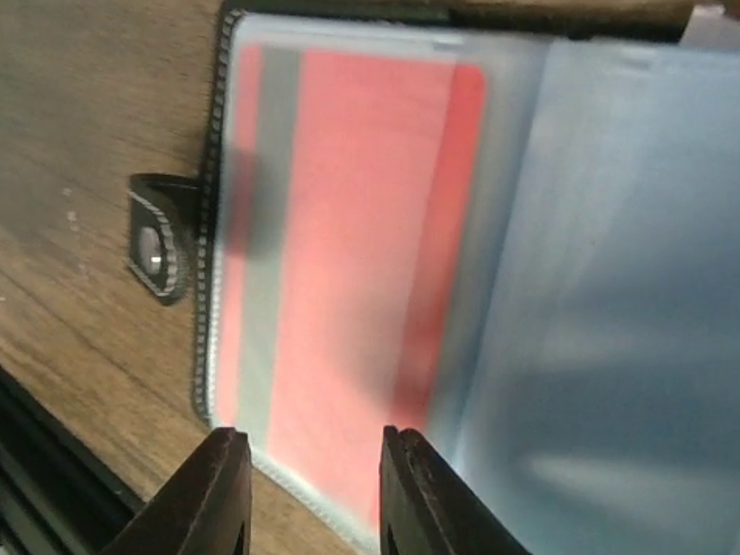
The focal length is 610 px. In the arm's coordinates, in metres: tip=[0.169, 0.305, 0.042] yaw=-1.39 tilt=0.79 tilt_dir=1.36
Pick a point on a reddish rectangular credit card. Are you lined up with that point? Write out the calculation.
Reddish rectangular credit card: at (348, 262)
Going straight down, the gripper lands at: (388, 426)
Offset right in the picture ≈ -0.009 m
Offset up in the picture ≈ 0.028 m
Picture right, in the arm's axes = (cos(yaw), sin(yaw)) = (cos(-1.39), sin(-1.39)) = (0.180, -0.984)
Picture up, in the arm's axes = (-sin(yaw), cos(yaw)) = (0.984, 0.180)
Move = offset right · picture right + offset up · picture up = -0.009 · (0.180, -0.984) + 0.028 · (0.984, 0.180) = (0.026, 0.014) m
New position = tip + move = (0.169, 0.305) + (0.026, 0.014) = (0.195, 0.319) m
Length of the move = √(0.026² + 0.014²) = 0.030 m
Lined up (within 0.02 m)? 0.030 ≥ 0.02, so no
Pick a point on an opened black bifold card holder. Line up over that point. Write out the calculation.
Opened black bifold card holder: at (636, 340)
Going straight down, the gripper lands at: (388, 426)
Offset right in the picture ≈ 0.040 m
Offset up in the picture ≈ 0.024 m
Picture right, in the arm's axes = (cos(yaw), sin(yaw)) = (cos(-1.39), sin(-1.39)) = (0.180, -0.984)
Picture up, in the arm's axes = (-sin(yaw), cos(yaw)) = (0.984, 0.180)
Move = offset right · picture right + offset up · picture up = 0.040 · (0.180, -0.984) + 0.024 · (0.984, 0.180) = (0.031, -0.035) m
New position = tip + move = (0.169, 0.305) + (0.031, -0.035) = (0.200, 0.270) m
Length of the move = √(0.031² + (-0.035)²) = 0.047 m
Lined up already (within 0.02 m)? 0.047 ≥ 0.02, so no
